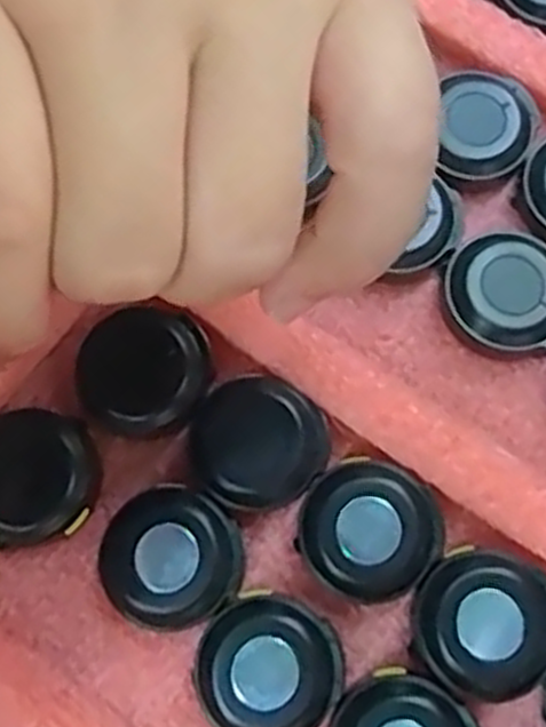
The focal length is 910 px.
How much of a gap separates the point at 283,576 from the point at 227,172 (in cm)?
11.4

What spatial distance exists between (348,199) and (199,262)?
0.024 meters

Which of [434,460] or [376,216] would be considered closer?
[376,216]

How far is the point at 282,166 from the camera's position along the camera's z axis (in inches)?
5.05

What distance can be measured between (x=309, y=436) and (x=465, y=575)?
4.4 centimetres

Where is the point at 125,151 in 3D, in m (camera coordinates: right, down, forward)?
(-0.020, -0.028, 0.118)

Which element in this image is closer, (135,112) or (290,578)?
(135,112)

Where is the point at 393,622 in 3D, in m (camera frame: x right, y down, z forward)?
(0.026, 0.056, 0.209)

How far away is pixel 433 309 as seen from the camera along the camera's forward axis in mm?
224

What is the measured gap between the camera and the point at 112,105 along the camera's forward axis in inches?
4.57

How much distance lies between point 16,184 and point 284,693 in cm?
12.5

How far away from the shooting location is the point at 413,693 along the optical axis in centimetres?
19.7

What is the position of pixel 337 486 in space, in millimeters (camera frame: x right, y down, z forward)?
(14, 27, 206)

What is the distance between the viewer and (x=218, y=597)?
20.6 cm

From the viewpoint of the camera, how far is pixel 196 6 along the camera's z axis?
0.384ft

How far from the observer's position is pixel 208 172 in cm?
12.5

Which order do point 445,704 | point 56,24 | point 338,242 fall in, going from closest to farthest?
point 56,24
point 338,242
point 445,704

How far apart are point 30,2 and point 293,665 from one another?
0.142m

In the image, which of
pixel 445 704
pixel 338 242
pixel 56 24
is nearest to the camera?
pixel 56 24

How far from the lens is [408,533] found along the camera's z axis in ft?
0.660

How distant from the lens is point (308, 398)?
0.687ft

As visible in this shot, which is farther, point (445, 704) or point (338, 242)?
point (445, 704)

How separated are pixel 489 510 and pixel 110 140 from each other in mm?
126
